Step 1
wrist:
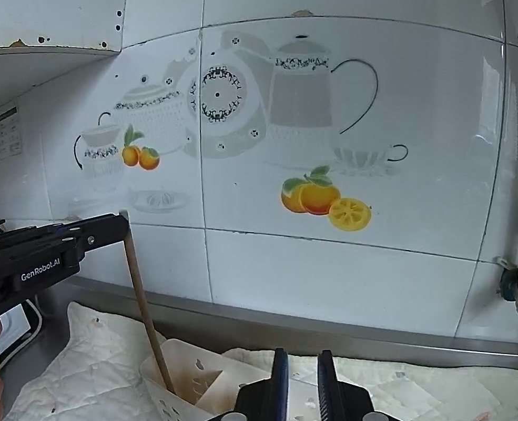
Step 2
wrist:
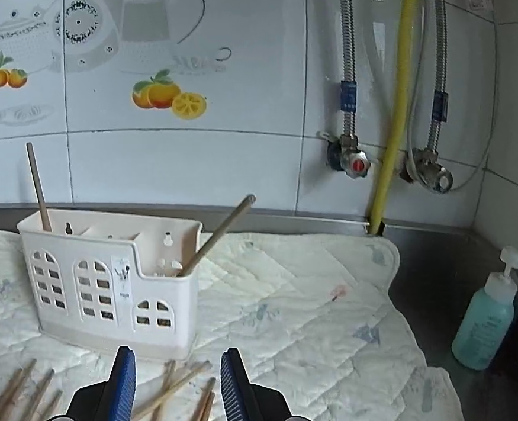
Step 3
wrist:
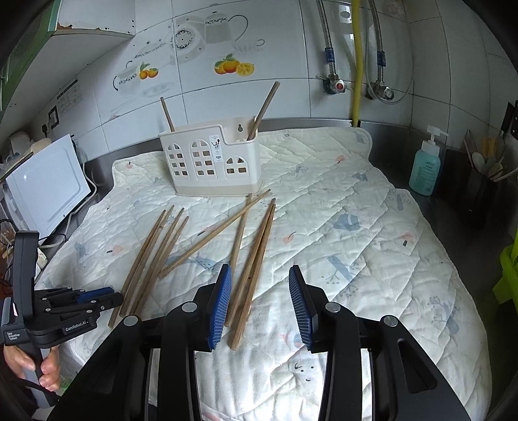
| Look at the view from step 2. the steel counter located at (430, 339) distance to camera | 462 millimetres. |
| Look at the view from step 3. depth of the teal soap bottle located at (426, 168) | 313 millimetres. |
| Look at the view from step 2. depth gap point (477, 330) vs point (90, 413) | 328 millimetres. |
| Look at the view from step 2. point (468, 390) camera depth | 371 millimetres. |
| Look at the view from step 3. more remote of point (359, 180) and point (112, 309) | Point (359, 180). |
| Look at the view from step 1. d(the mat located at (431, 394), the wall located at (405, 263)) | 180 millimetres. |
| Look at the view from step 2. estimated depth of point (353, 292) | 535 millimetres. |
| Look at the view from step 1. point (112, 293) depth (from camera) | 476 millimetres. |
